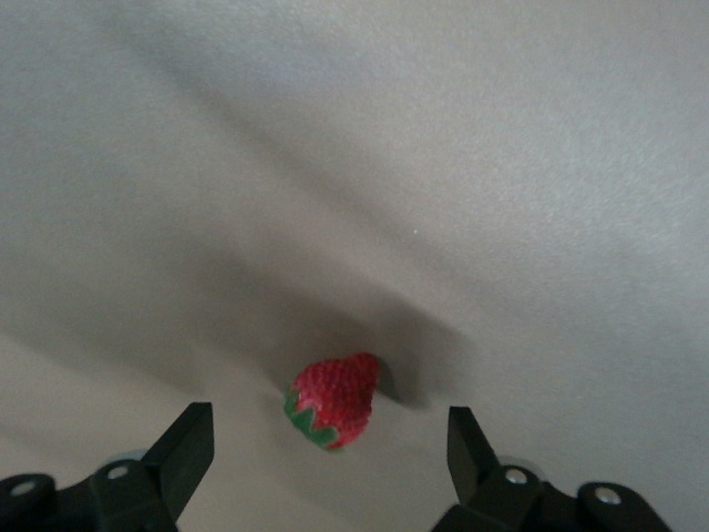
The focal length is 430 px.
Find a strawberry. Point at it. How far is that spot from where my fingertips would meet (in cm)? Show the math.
Where the fingertips would meet: at (331, 433), depth ≈ 16.4 cm
Strawberry: at (328, 398), depth ≈ 14.8 cm
Ahead = object depth - fingertip depth = 14.8 - 16.4 = -1.6 cm
Right of the fingertips ≈ 0.0 cm
Down from the fingertips ≈ -1.8 cm
Total distance = √(ahead² + right² + down²) = √((-1.6)² + 0.0² + (-1.8)²) = 2.4 cm
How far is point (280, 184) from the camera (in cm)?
14.7
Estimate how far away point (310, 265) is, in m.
0.15
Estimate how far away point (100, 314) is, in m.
0.17
